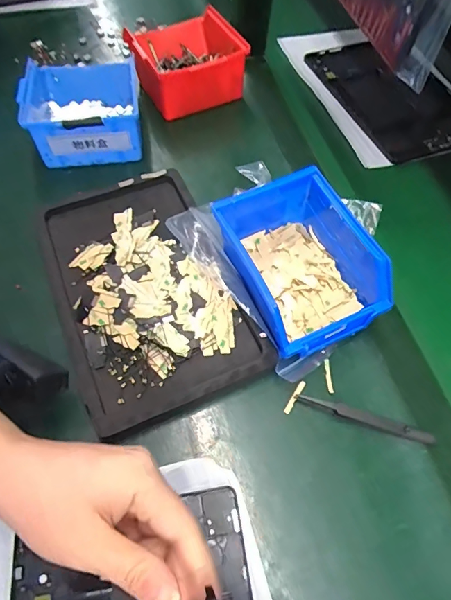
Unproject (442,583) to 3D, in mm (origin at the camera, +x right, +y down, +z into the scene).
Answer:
(150, 196, 288)

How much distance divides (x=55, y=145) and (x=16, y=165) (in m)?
0.07

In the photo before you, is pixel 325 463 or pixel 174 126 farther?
pixel 174 126

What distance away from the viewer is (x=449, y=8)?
0.889 ft

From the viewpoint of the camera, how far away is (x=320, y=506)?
0.31m

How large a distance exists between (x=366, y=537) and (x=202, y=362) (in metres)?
0.18

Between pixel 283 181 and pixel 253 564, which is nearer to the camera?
pixel 253 564

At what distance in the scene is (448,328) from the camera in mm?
404

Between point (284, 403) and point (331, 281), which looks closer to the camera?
point (284, 403)

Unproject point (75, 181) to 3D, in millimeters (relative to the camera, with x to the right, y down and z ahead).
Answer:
(-193, -154, 538)

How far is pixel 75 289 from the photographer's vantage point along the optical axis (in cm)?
40.1

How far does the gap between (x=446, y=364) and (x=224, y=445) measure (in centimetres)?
21.5

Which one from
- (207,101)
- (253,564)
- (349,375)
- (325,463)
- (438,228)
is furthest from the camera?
(207,101)

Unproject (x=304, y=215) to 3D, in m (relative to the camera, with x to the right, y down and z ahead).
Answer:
(0.082, -0.089, 0.434)

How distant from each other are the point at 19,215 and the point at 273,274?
0.29 metres

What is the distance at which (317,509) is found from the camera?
1.026 ft

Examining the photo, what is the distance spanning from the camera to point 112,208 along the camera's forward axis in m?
0.47

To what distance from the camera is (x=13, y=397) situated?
0.998 feet

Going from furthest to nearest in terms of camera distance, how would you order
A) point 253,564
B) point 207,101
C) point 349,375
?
point 207,101 > point 349,375 > point 253,564

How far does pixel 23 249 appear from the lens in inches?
17.16

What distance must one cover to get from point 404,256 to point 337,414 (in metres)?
0.19

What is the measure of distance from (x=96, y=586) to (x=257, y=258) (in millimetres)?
291

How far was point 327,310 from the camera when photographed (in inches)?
14.73
